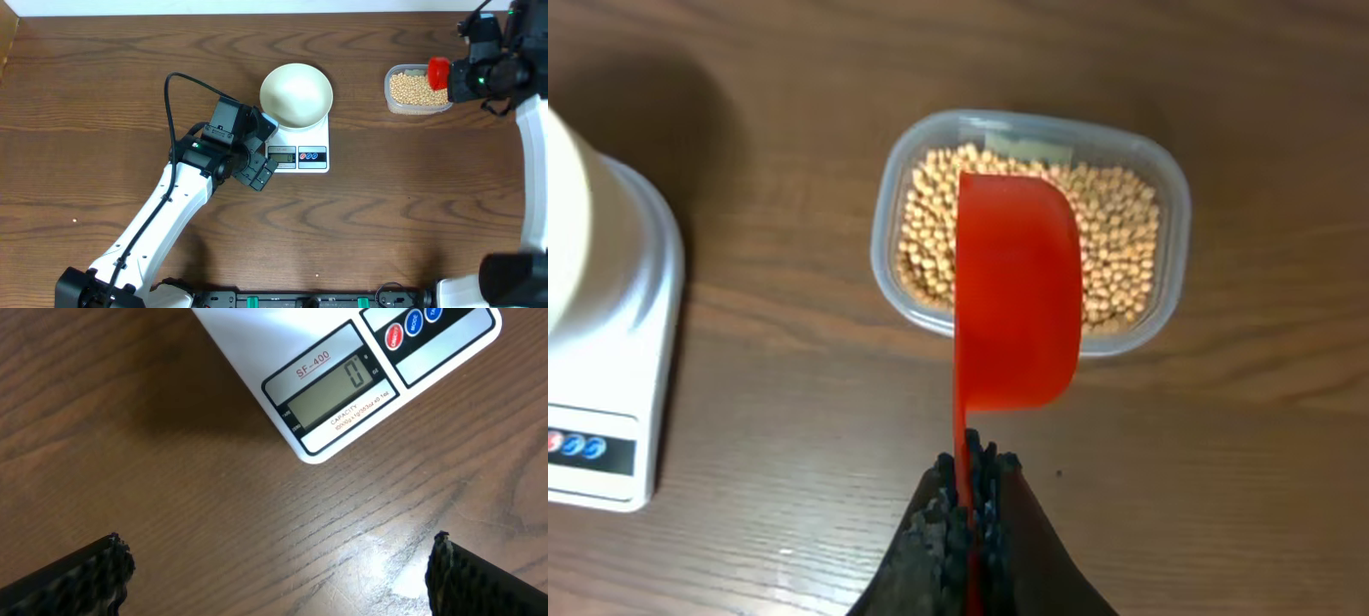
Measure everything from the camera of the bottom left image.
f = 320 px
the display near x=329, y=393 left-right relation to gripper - Right.
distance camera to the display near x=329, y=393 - 19.4 cm.
